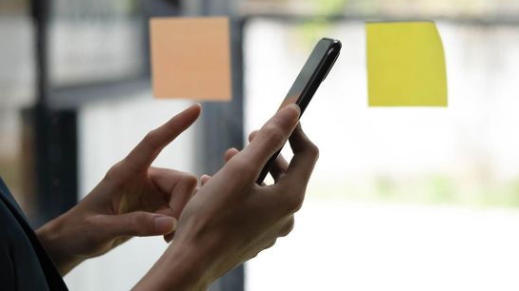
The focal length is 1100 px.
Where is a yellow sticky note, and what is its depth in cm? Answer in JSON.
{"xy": [405, 65], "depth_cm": 98.5}
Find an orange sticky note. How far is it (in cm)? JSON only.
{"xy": [190, 58], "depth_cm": 108.6}
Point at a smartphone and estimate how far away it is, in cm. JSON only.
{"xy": [309, 84], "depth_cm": 87.9}
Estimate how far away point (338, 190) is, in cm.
113.2
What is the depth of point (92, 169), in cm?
123.1
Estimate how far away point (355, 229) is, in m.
1.121
